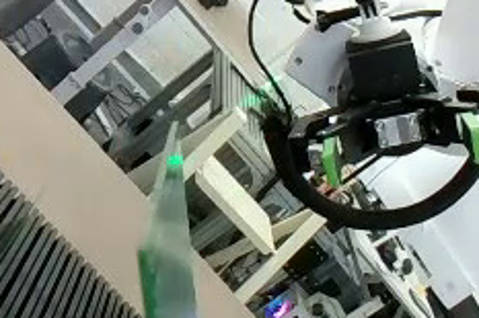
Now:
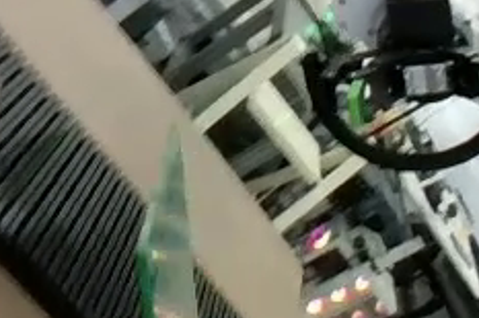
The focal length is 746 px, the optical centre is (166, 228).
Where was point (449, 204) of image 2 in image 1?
[403, 260]
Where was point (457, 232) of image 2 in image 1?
[415, 287]
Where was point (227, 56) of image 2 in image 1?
[168, 135]
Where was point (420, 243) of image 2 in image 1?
[378, 303]
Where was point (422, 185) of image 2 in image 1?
[375, 245]
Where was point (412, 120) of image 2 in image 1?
[360, 179]
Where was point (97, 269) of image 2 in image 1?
out of view
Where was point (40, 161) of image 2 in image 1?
out of view
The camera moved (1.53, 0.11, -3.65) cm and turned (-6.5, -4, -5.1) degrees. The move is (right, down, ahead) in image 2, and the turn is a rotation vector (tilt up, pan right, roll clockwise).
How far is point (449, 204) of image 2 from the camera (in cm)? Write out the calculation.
Match in image 1: (403, 260)
Lens distortion: too large to triangulate
Estimated depth ≈ 262.6 cm
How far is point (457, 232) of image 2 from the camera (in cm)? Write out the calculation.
Match in image 1: (415, 287)
Lens distortion: too large to triangulate
Estimated depth ≈ 263.2 cm
